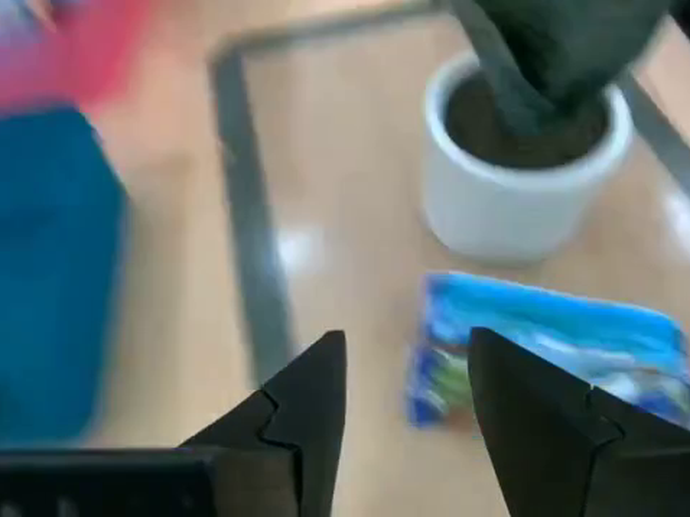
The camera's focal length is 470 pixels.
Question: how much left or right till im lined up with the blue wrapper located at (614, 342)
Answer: Roughly 4.3 inches right for the blue wrapper located at (614, 342).

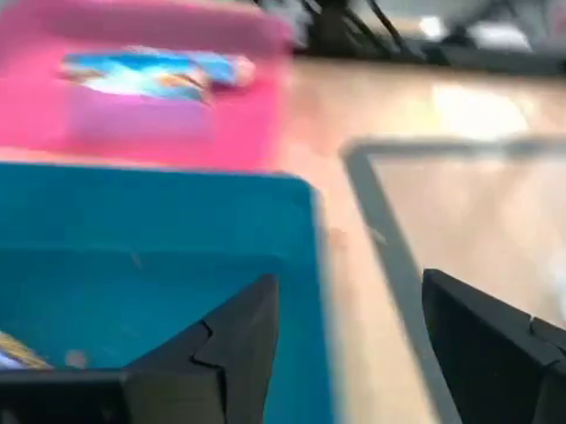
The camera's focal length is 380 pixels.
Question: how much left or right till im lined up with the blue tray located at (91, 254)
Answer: Roughly 6.4 inches left for the blue tray located at (91, 254).

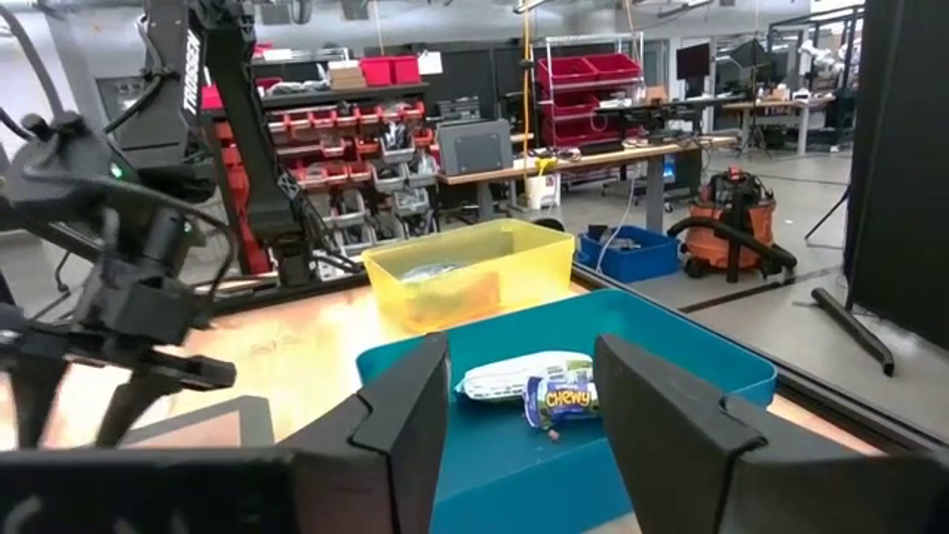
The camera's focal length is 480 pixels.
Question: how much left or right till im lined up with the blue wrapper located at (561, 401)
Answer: Roughly 2.2 inches right for the blue wrapper located at (561, 401).

